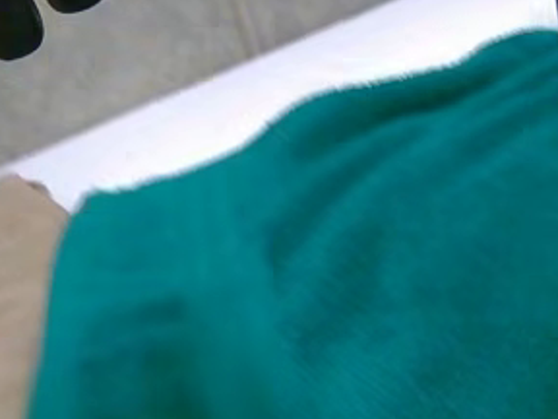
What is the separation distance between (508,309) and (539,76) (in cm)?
18.6

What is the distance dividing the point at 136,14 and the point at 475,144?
39.0 centimetres

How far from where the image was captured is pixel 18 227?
1.450ft

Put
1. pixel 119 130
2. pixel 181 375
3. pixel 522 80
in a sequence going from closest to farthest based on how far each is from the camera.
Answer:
pixel 181 375
pixel 522 80
pixel 119 130

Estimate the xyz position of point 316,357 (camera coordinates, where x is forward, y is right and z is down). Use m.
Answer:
(0.278, 0.014, 0.054)

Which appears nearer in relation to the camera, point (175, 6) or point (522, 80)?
point (522, 80)

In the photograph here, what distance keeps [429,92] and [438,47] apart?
23.4 cm

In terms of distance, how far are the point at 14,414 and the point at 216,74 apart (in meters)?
0.46

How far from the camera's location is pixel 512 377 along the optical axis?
0.848 ft

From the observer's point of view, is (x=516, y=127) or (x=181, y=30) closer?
(x=516, y=127)

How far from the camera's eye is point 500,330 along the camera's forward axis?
0.28 m

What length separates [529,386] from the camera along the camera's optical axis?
0.26 m

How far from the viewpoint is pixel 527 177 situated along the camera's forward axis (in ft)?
1.13

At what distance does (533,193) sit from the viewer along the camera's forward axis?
336mm

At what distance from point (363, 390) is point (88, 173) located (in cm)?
38.6

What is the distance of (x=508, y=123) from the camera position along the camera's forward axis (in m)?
0.39

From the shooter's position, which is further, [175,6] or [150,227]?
[175,6]

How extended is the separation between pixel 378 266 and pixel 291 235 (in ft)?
0.16

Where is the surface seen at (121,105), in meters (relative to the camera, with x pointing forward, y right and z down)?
(0.679, -0.141, -0.093)

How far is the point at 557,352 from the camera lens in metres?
0.26

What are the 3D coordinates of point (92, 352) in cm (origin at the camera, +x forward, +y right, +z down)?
(30.7, -7.5, 5.7)

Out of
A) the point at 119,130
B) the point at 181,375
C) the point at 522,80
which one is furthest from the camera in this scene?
the point at 119,130

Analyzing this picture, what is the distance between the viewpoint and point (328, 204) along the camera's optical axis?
36.0cm
